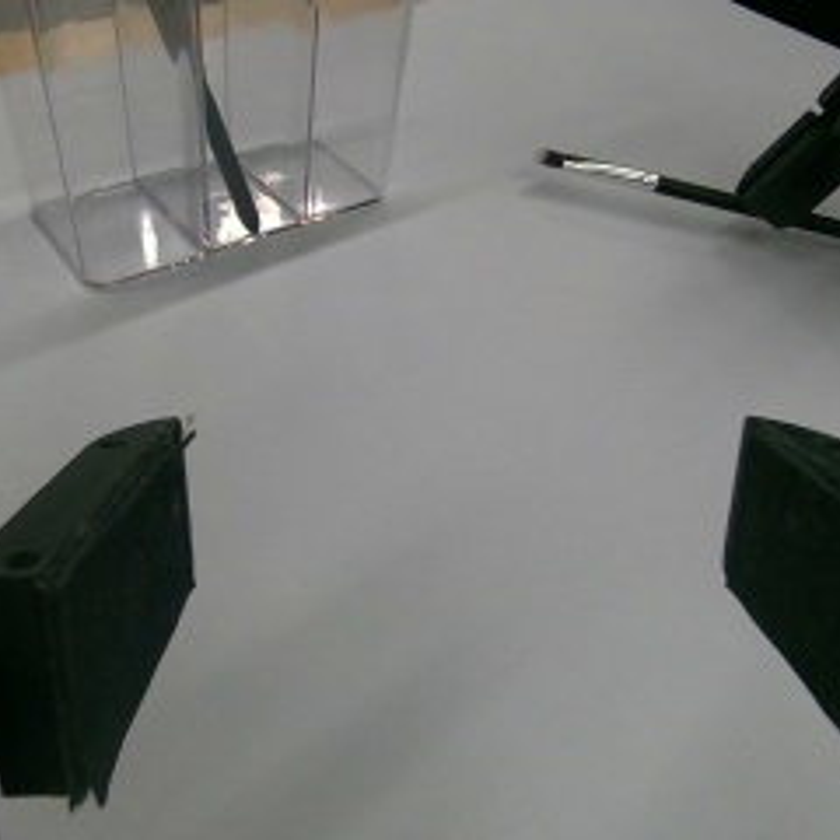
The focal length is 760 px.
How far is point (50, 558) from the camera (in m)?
0.066
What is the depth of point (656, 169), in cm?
36.1
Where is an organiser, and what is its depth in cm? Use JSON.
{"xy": [204, 110], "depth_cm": 23.2}
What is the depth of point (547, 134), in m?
0.372
